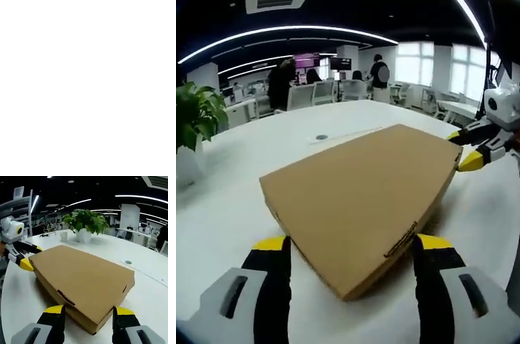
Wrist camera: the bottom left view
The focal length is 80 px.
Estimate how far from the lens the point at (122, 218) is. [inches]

Around 182.3 inches.

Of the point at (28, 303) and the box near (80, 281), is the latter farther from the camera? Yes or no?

No.

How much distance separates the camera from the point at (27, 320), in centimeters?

Around 13.3 centimeters.

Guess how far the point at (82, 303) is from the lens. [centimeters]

Around 9.6 centimeters.

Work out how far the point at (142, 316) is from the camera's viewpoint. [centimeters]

Around 14.1 centimeters.

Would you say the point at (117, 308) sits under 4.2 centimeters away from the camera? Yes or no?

No.

